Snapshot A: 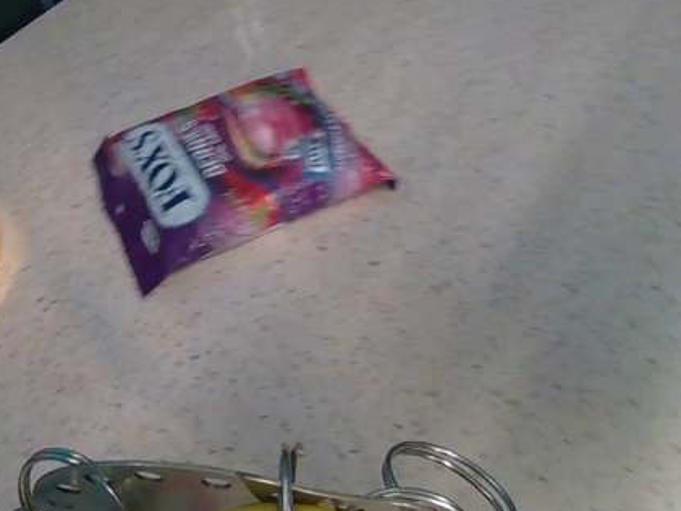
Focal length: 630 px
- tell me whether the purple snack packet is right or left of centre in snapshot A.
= left
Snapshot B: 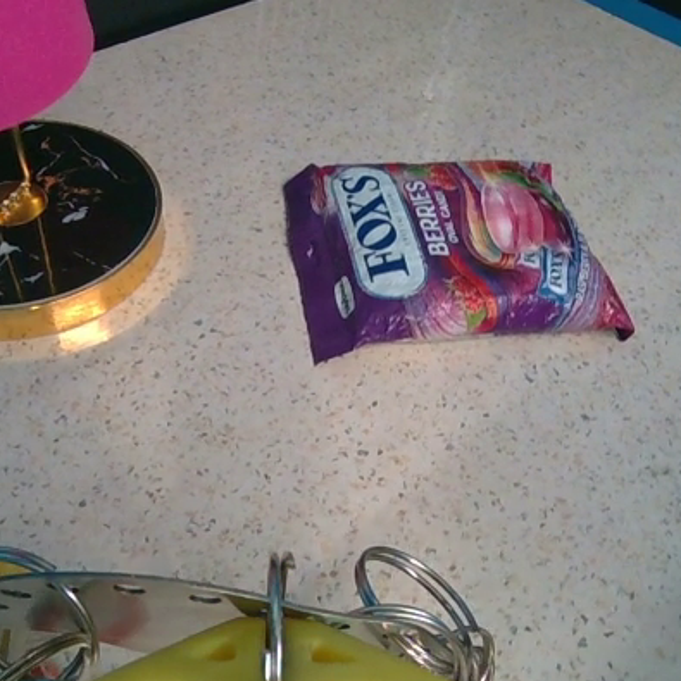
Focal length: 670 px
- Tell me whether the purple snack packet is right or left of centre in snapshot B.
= right
